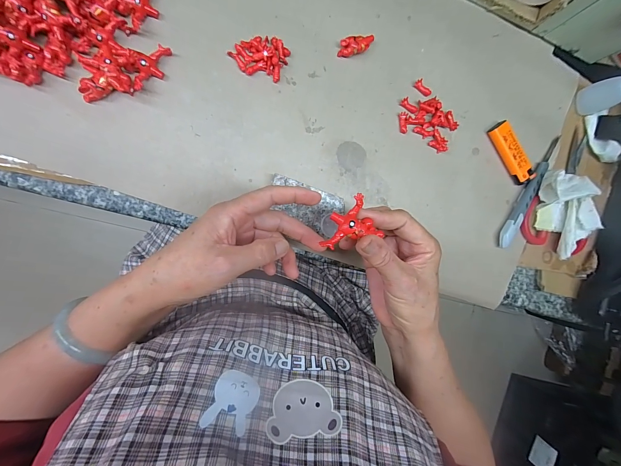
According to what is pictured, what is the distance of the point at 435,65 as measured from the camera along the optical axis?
33.0cm

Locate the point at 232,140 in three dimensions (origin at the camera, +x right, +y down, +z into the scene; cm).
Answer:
(-8.3, -9.9, 28.9)

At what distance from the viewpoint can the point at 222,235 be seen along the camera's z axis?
20.5 centimetres

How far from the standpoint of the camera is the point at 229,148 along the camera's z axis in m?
0.289

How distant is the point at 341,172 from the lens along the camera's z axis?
315 millimetres

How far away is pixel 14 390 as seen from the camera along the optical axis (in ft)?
0.669

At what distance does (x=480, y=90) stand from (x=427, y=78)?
0.073 meters

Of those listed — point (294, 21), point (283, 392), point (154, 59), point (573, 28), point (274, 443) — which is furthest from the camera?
point (573, 28)

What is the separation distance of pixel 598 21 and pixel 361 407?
19.21 inches

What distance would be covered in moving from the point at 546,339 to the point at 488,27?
153.5 cm

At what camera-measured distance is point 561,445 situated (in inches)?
41.69

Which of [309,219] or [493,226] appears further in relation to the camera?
[493,226]

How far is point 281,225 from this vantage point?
0.245 metres

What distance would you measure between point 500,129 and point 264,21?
0.298 meters

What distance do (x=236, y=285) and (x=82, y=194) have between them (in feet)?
0.608

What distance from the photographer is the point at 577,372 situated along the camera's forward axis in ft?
3.929

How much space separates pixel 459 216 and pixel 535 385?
1.340 metres

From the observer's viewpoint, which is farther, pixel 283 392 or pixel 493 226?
pixel 493 226

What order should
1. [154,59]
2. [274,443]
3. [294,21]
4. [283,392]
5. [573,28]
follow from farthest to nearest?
1. [573,28]
2. [294,21]
3. [154,59]
4. [283,392]
5. [274,443]

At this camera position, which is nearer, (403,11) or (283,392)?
(283,392)

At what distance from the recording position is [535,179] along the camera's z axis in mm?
344

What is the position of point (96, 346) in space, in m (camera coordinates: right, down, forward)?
(-0.165, 0.088, 0.210)

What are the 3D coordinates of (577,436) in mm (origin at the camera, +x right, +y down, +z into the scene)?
(997, 760, 1020)
